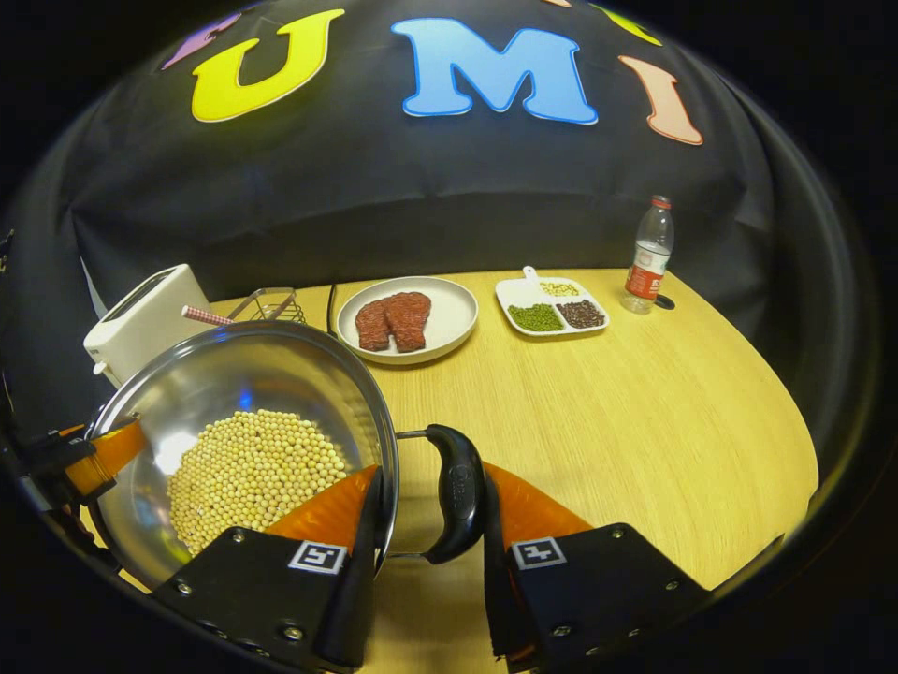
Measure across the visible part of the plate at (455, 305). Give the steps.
Real size ≈ 20.1 cm
Edge pixels: (337, 320), (475, 320)
Size in pixels = 475 - 337 = 138 px
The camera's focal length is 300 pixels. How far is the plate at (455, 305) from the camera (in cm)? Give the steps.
Distance = focal length * real size / size in pixels = 300 * 20.1 / 138 = 43.7 cm
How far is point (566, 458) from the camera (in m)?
0.244
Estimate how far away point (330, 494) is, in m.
0.107
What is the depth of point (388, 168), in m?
0.428
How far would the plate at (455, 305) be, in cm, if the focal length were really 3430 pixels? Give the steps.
Distance = focal length * real size / size in pixels = 3430 * 20.1 / 138 = 499.6 cm
